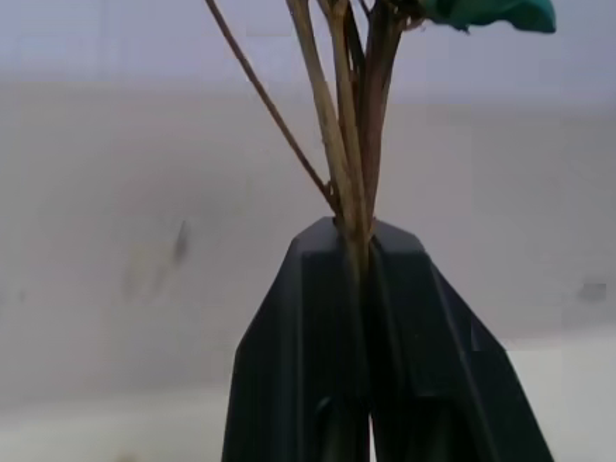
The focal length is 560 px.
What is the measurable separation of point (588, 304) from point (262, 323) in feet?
1.361

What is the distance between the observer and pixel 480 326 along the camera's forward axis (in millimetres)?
71

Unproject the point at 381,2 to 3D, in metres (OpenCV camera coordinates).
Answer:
(0.013, -0.039, 0.092)

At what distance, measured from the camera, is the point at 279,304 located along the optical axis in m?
0.074

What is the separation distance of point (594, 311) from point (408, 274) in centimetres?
39.9

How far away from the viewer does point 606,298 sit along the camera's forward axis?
0.434 meters

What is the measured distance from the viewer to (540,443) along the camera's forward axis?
0.208 feet

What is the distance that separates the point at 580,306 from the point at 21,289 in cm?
37.7

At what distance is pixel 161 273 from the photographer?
0.340 meters

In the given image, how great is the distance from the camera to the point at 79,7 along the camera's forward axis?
1.625 feet

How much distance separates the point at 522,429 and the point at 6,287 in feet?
1.002

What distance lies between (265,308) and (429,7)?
55 mm

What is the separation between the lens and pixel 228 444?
6.3 cm

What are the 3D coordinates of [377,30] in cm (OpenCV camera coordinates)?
(1.2, -3.5, 9.4)

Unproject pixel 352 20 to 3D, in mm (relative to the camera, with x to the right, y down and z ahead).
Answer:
(8, -36, 93)

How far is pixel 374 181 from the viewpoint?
0.091 meters

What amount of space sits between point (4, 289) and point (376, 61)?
279 millimetres

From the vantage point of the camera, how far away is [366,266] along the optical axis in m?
0.082
